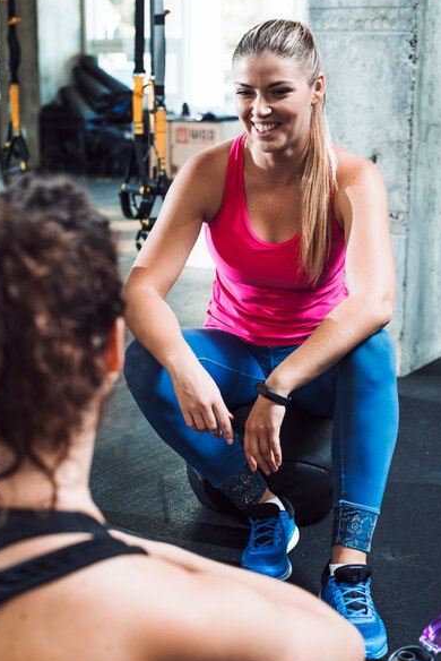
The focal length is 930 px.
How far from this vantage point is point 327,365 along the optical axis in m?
1.69

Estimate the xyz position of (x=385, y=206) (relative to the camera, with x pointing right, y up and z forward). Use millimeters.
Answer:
(323, 243, 1825)

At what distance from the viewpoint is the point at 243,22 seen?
8779 mm

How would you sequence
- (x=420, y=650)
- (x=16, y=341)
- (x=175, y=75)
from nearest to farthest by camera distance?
(x=16, y=341), (x=420, y=650), (x=175, y=75)

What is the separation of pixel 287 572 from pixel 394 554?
0.24 meters

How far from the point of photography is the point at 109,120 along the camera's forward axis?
30.2ft

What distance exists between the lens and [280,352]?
191 cm

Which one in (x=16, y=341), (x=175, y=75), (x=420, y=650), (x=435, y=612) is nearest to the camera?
(x=16, y=341)

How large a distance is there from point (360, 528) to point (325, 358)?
31cm

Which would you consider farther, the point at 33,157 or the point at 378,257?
the point at 33,157

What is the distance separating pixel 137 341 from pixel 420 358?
1601mm

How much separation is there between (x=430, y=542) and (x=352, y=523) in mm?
386

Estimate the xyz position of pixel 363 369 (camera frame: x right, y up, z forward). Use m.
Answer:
(0.26, -0.07, 1.68)

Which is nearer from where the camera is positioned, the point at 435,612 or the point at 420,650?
the point at 420,650

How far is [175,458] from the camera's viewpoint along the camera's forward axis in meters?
2.44

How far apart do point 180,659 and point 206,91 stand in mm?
8558

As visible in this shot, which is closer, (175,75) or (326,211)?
(326,211)

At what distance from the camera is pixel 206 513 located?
6.95ft

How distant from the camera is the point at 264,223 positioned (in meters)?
1.90

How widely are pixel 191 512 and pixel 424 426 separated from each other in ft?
2.73

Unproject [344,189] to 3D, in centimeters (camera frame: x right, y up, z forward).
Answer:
(24, 28, 183)

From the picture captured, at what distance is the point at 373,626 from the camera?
1.59m

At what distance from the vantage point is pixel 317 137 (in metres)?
1.87
